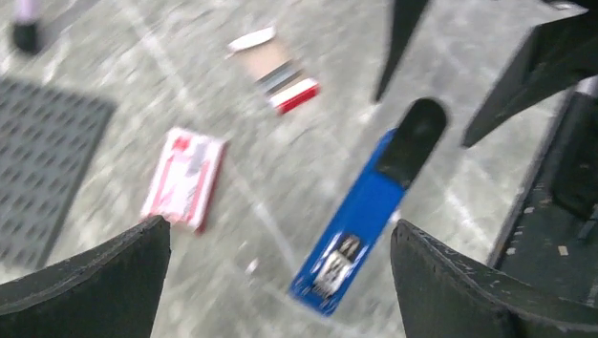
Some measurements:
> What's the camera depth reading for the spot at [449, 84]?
35.2 centimeters
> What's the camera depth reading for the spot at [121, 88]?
31.4 centimeters
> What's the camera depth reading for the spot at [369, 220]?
24.6 centimeters
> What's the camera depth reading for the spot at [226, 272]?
26.7 centimeters
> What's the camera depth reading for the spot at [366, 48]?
35.8 centimeters
